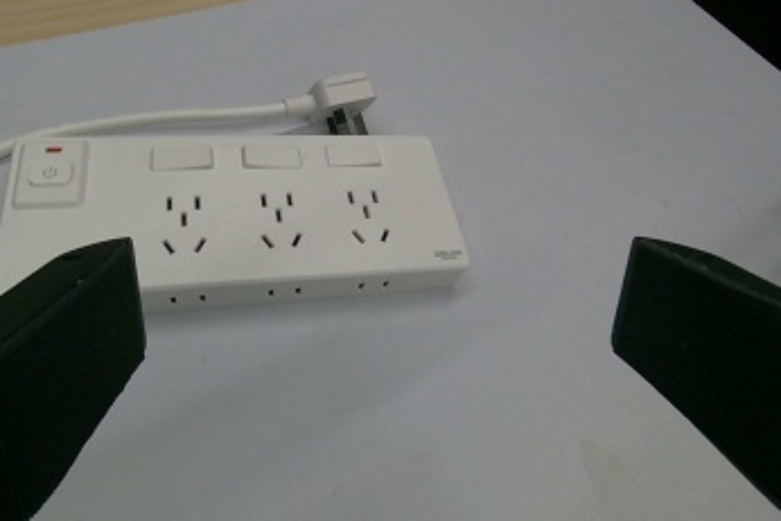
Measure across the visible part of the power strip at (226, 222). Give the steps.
Real span ~ 20.9 cm
Edges: (0, 225), (453, 220)
Span in the image = sqrt((453 - 0)**2 + (225 - 220)**2) = 453 px
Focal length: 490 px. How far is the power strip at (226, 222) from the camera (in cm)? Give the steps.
Depth = focal length * real span / span in the image = 490 * 20.9 / 453 = 22.6 cm
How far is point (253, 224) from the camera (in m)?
0.232
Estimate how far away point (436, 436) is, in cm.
22.4
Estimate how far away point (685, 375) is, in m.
0.080
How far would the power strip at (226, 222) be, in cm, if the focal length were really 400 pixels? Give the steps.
Depth = focal length * real span / span in the image = 400 * 20.9 / 453 = 18.5 cm
